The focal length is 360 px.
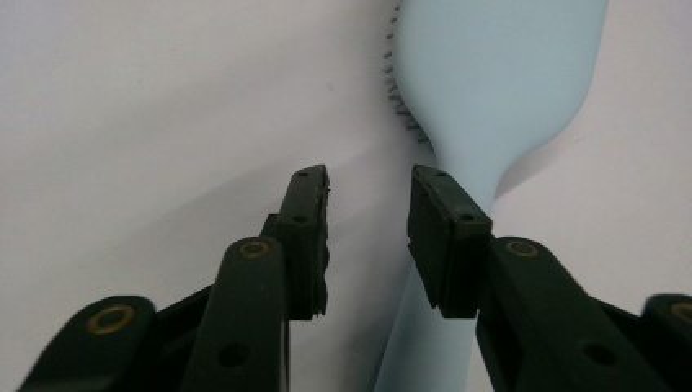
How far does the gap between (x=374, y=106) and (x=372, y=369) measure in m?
0.105

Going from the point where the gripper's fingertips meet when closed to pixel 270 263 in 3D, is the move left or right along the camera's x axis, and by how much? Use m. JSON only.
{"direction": "left", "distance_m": 0.025}

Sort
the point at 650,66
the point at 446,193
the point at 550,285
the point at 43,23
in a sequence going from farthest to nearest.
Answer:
1. the point at 650,66
2. the point at 43,23
3. the point at 446,193
4. the point at 550,285

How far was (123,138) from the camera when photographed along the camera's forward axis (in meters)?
0.138

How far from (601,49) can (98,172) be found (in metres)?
0.223

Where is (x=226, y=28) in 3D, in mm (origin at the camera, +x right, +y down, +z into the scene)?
(-50, -70, 147)

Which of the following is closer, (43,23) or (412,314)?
(412,314)

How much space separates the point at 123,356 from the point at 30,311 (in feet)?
0.375

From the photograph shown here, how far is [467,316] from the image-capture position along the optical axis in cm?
8.2

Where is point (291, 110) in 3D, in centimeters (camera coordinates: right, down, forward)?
(-2.2, -3.5, 14.5)

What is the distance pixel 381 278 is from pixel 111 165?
4.47 inches

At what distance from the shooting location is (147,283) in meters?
0.132

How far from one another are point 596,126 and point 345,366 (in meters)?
0.150

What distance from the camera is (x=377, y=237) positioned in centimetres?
14.3

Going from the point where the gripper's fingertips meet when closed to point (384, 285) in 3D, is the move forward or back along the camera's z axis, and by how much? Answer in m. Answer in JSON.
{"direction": "forward", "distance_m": 0.029}

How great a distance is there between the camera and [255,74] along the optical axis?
14.6cm

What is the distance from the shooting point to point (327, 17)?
15.1cm

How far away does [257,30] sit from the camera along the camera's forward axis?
148mm

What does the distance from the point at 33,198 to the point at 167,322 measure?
109mm

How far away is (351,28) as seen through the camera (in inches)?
5.98

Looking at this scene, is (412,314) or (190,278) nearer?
(412,314)

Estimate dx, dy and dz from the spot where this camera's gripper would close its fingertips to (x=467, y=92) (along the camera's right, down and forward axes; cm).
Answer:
(3.0, -3.6, 0.4)

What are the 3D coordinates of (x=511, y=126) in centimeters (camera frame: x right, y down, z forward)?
(5.6, -2.3, 11.9)

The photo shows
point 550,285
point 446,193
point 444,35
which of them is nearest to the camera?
point 550,285

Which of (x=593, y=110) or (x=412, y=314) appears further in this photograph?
(x=593, y=110)

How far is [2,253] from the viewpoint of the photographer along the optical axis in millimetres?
129

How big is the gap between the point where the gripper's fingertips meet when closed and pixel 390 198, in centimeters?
3.4
